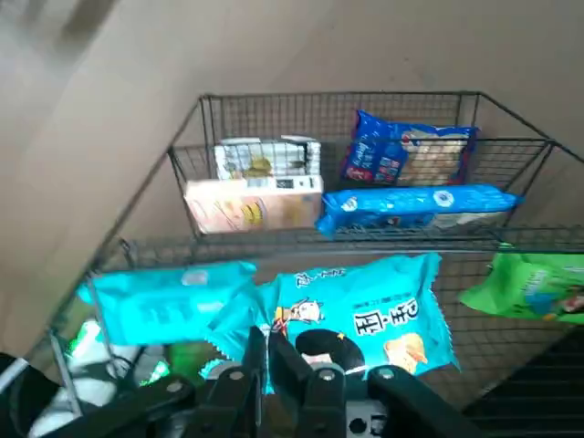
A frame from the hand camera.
Judging from the image, how far is the teal chips bag near column 365, row 311 from the rack near column 338, row 94 in m? Just the number.
0.459

Judging from the image, how far is the spot at column 212, row 99 from the spot at column 561, row 165 in m? Just the number.
0.590

Judging from the image, how far is the spot at column 368, row 349 from the spot at column 563, row 52 in m? Just the number.
0.620

Judging from the image, how far is the spot at column 182, row 74 from the spot at column 194, row 98 in m? Just the number.
0.038

